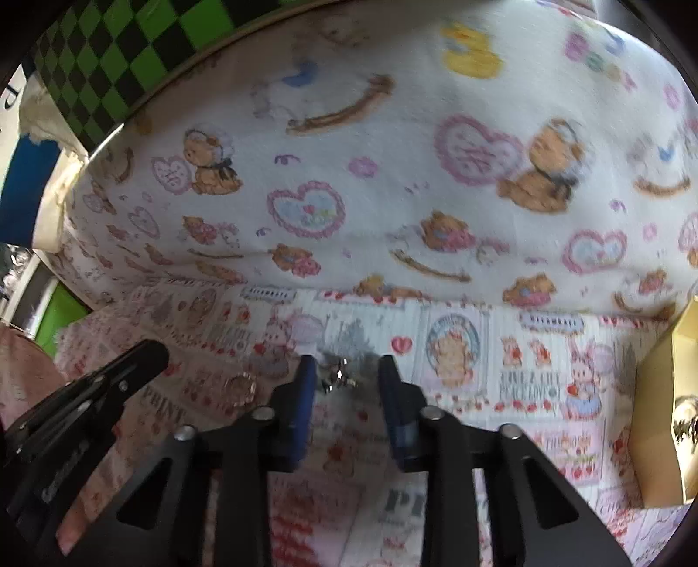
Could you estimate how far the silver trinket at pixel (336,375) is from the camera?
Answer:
5.0 in or so.
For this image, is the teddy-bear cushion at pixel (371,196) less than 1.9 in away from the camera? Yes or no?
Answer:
no
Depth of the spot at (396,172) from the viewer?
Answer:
3.3 in or so.
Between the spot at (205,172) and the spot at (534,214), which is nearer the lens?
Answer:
Looks like the spot at (534,214).
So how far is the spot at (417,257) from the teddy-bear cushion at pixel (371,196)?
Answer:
About 1.5 in apart.
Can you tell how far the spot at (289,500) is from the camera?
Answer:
The depth is 3.8 in.
